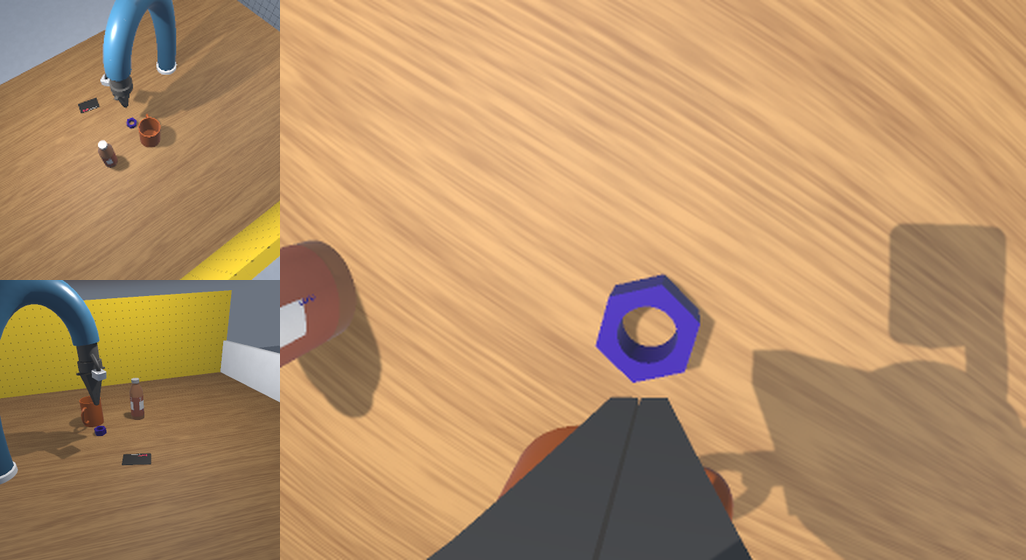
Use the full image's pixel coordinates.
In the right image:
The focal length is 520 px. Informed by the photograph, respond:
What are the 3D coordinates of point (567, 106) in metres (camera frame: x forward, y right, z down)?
(0.213, -0.037, -0.074)

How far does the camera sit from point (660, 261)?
0.226 meters

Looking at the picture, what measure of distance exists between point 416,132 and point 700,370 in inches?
6.76

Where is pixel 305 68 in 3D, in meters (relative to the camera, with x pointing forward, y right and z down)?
(0.214, -0.182, -0.106)

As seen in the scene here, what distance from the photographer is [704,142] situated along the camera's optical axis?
213mm

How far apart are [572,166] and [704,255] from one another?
2.69 inches

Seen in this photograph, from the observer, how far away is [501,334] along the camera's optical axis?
0.238 m

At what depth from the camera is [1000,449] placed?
239mm

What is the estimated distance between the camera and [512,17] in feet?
0.672

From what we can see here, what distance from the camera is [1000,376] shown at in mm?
229

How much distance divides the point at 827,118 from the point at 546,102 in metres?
0.121

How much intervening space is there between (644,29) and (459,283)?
0.142m

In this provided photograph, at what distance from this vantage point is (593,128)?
8.44 inches

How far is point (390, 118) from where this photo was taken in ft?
0.715
